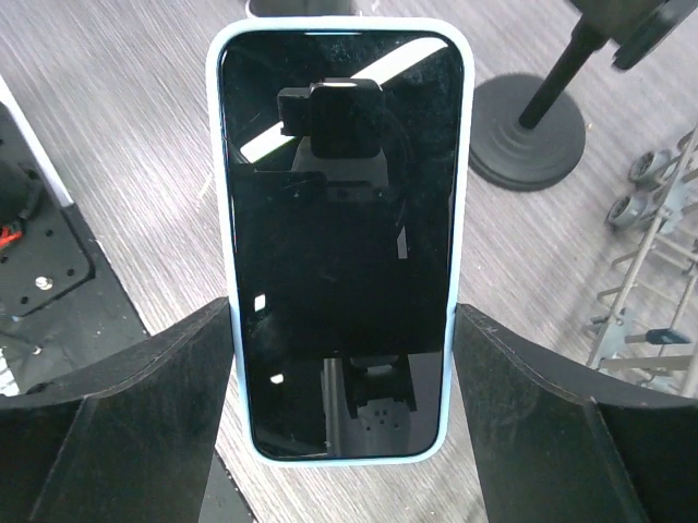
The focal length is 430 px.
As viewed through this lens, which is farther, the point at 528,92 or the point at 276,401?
the point at 528,92

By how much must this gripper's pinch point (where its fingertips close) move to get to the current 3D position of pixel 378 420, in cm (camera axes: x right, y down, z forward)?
(1.3, 3.8, 0.0)

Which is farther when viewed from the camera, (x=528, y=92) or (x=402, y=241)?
(x=528, y=92)

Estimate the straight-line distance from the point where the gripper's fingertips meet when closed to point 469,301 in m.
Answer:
0.22

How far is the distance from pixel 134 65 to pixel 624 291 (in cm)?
44.6

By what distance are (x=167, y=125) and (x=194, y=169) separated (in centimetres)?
5.1

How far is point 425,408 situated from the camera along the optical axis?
0.15 meters

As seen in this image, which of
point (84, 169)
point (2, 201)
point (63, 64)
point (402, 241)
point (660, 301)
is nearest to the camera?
point (402, 241)

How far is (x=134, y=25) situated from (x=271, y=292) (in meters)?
0.40

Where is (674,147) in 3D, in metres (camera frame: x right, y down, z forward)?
(0.293, -0.103, 0.382)

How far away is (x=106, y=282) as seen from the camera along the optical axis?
0.35 metres

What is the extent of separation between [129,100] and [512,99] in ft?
1.13

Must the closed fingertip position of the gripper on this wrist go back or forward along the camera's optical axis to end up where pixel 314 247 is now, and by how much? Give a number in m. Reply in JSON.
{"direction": "back", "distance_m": 0.018}

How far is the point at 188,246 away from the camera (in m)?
0.35

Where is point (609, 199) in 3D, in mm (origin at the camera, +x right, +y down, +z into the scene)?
(225, -53, 369)

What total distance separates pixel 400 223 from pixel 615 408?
8.2cm

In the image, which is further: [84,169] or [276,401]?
[84,169]

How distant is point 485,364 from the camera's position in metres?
0.11

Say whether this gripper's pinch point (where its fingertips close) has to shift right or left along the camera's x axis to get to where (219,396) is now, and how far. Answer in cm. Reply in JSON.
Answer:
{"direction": "left", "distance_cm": 3.7}

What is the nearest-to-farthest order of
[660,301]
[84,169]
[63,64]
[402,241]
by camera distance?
1. [402,241]
2. [660,301]
3. [84,169]
4. [63,64]

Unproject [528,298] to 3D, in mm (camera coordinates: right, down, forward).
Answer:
(145, 30, 348)

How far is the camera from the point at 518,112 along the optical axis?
0.37 metres

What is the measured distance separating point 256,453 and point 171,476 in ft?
0.20

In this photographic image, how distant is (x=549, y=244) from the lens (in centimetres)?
35.9

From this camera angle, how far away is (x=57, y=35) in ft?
1.32

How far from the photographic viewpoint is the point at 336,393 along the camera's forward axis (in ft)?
0.48

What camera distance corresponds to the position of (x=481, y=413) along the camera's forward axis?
113mm
